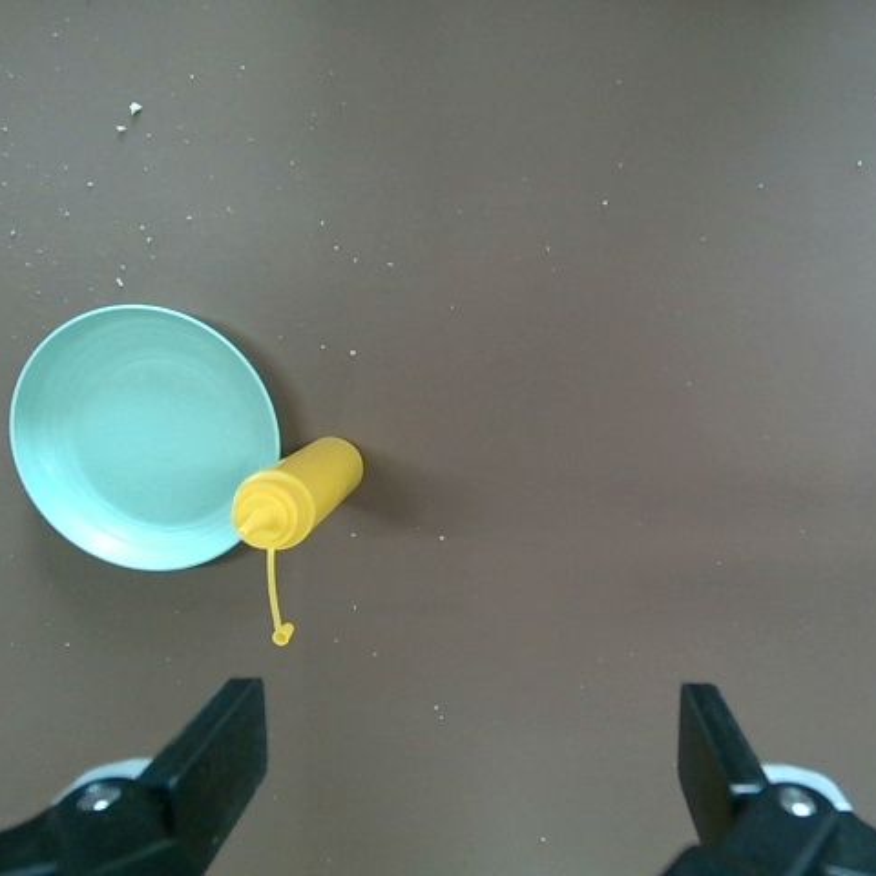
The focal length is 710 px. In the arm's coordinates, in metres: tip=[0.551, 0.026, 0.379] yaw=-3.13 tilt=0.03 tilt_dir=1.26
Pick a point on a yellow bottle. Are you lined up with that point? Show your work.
Yellow bottle: at (285, 500)
Spot straight below the gripper: (512, 448)
Gap right in the picture: about -0.125 m
Gap up in the picture: about -0.007 m
Picture right, in the arm's axes = (cos(yaw), sin(yaw)) = (cos(-3.13), sin(-3.13)) = (-1.000, -0.012)
Picture up, in the arm's axes = (-sin(yaw), cos(yaw)) = (0.012, -1.000)
Move = gap right * picture right + gap up * picture up = -0.125 * (-1.000, -0.012) + (-0.007) * (0.012, -1.000) = (0.125, 0.009) m
New position = tip + move = (0.551, 0.026) + (0.125, 0.009) = (0.676, 0.035) m
Length of the move = sqrt(0.125^2 + 0.009^2) = 0.125 m
Lined up (within 0.02 m)? 0.125 >= 0.02, so no
